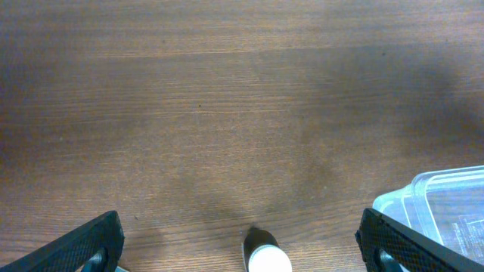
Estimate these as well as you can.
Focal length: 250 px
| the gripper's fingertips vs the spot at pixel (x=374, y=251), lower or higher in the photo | Higher |
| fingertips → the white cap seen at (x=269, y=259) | 10.0 centimeters |
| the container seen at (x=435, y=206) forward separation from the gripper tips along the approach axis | 16.2 centimeters |
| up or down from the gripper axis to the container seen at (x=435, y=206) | Down |
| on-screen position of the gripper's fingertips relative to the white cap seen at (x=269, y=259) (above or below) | Above |
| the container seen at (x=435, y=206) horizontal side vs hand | Right |
